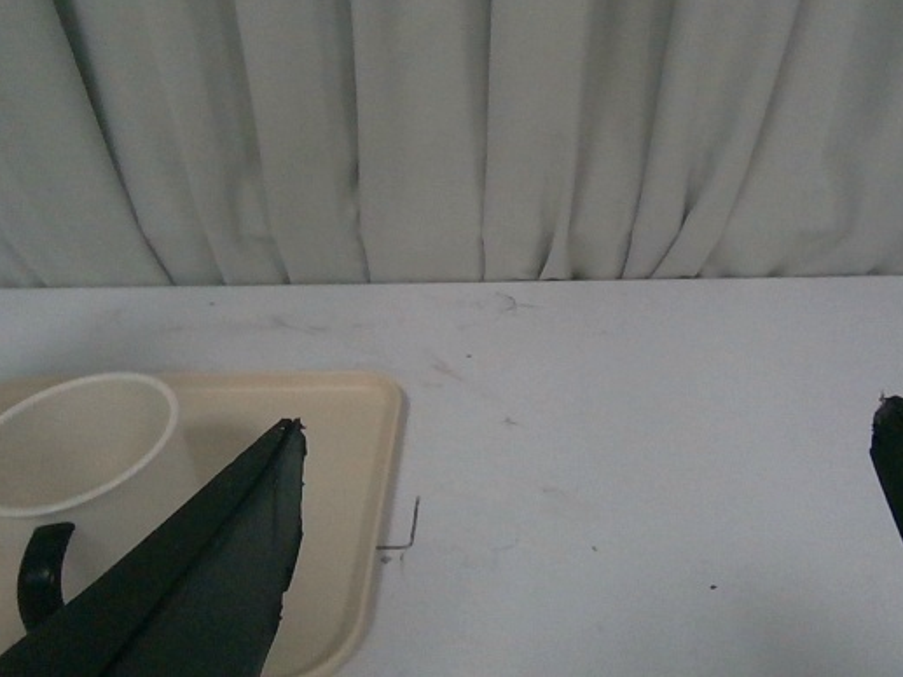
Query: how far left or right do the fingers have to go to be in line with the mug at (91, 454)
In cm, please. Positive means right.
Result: -22.8
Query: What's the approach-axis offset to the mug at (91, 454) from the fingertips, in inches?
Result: 7.6
